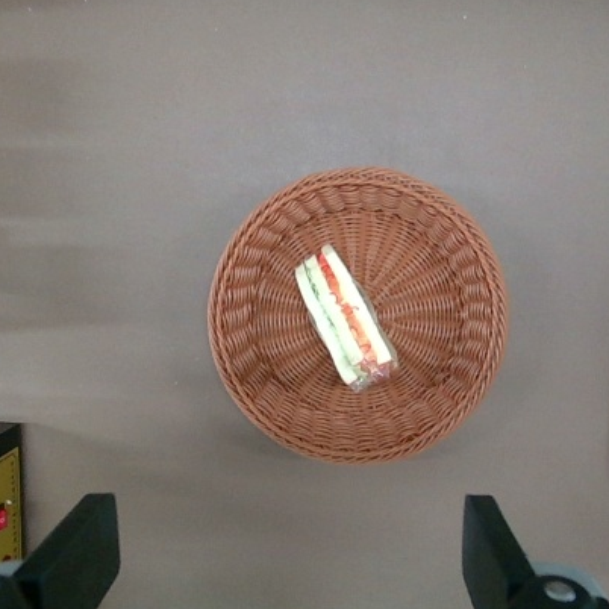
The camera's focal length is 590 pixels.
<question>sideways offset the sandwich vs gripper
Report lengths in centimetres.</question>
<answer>Right 1.8 centimetres.</answer>
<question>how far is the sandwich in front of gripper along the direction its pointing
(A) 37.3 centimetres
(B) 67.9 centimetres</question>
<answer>A</answer>
